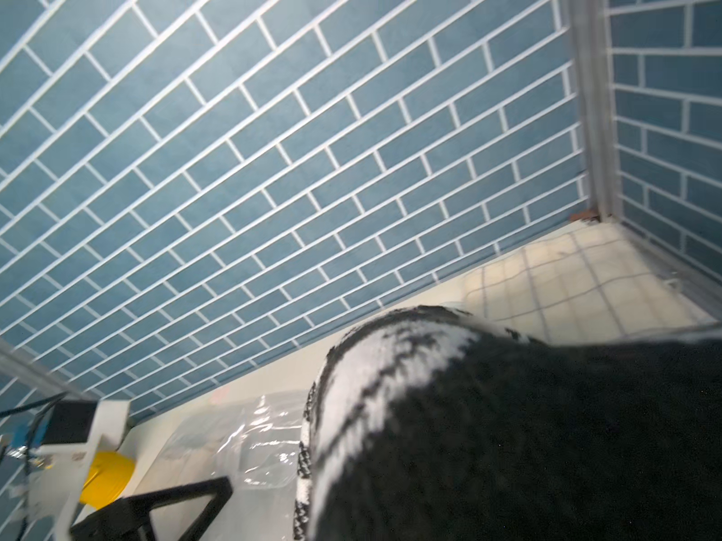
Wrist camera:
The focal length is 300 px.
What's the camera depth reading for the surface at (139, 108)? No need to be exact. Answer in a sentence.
It's 47 cm away.
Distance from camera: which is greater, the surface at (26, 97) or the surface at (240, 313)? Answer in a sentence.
It would be the surface at (240, 313).
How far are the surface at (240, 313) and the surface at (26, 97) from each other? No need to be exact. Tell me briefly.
About 44 cm.
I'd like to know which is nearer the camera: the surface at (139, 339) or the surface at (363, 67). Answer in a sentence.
Pretty sure it's the surface at (363, 67).
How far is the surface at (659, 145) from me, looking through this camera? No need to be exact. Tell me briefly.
Depth: 39 cm.
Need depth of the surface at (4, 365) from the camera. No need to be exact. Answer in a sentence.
That's 67 cm.
